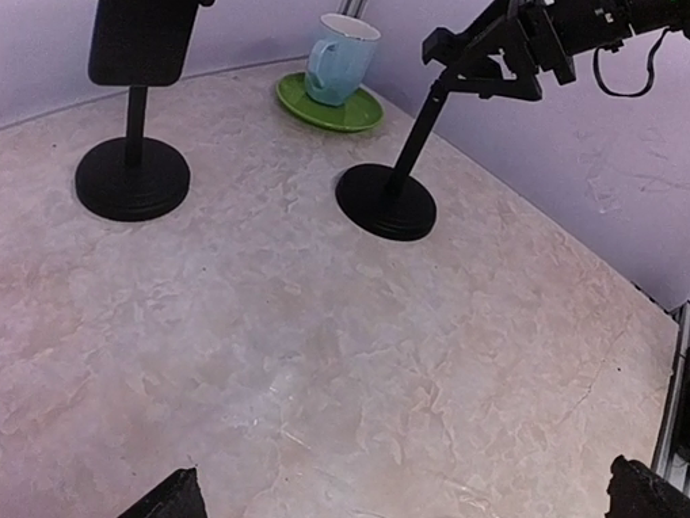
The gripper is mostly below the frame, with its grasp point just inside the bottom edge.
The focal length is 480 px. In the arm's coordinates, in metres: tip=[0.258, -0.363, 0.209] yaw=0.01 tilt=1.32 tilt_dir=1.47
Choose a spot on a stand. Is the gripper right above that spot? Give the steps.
Stand: pixel (133, 178)
Spot straight below the gripper: below the image
Offset right in the image: about -0.185 m
Offset up in the image: about 0.297 m
Image right, in the arm's axes = (cos(yaw), sin(yaw)) = (cos(0.01), sin(0.01)) = (1.000, 0.010)
Image up, in the arm's axes = (-sin(yaw), cos(yaw)) = (-0.010, 1.000)
Move = offset right * image right + offset up * image up = -0.185 * (1.000, 0.010) + 0.297 * (-0.010, 1.000) = (-0.188, 0.295) m
Goal = tip + move = (0.258, -0.363) + (-0.188, 0.295) = (0.070, -0.068) m
Distance to move = sqrt((-0.188)^2 + 0.295^2) = 0.350 m
Lined up (within 0.02 m)? 0.350 >= 0.02, so no
